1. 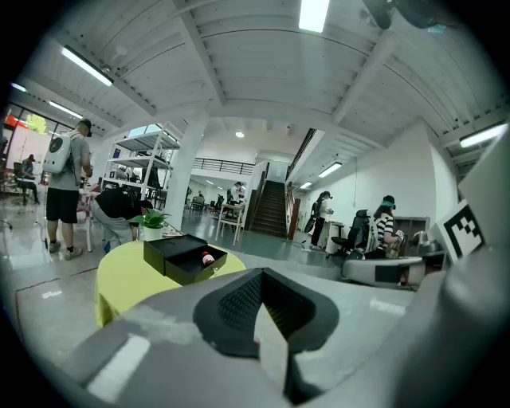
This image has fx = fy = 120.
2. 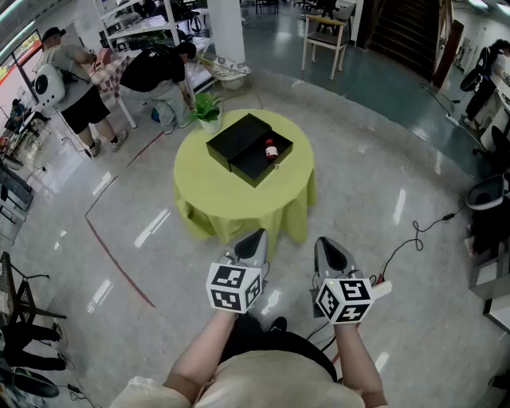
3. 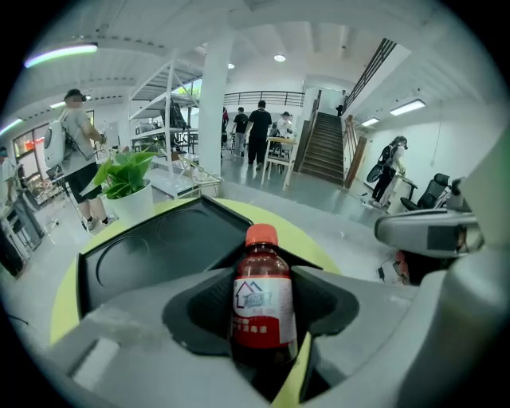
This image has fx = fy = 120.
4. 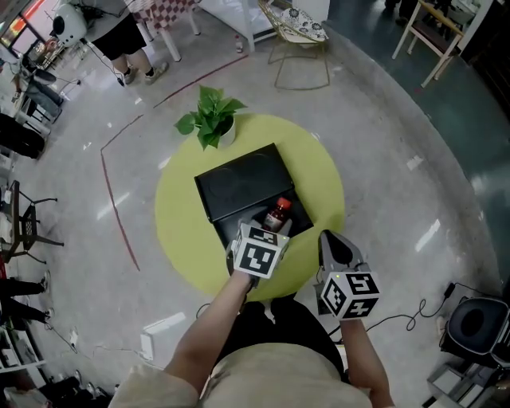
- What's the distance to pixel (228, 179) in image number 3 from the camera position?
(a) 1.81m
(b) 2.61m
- (a)
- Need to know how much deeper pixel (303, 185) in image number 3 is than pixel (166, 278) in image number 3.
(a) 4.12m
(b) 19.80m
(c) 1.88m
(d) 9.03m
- (c)
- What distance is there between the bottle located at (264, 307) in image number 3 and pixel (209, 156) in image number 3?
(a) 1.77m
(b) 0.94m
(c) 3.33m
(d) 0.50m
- (a)
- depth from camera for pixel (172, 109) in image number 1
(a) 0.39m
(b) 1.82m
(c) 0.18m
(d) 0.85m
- (b)
